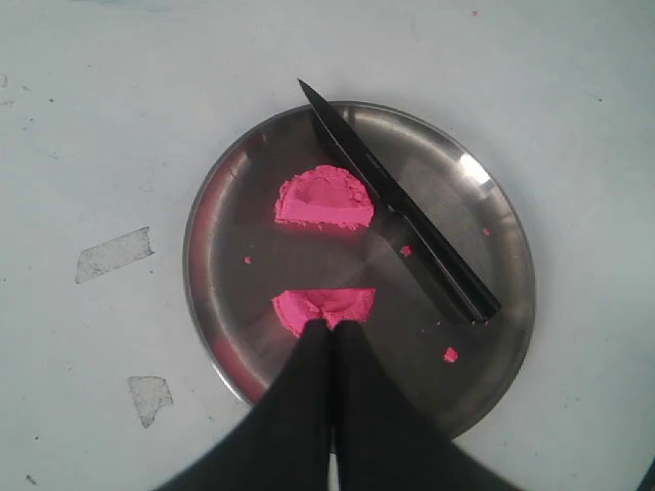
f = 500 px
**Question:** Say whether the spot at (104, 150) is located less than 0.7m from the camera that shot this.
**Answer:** yes

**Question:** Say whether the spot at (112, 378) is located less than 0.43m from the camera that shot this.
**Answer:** yes

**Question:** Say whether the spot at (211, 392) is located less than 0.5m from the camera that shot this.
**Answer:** yes

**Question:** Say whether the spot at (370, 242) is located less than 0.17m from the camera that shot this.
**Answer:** no

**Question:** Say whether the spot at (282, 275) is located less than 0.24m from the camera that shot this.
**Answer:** no

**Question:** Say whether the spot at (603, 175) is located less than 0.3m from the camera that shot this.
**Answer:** no

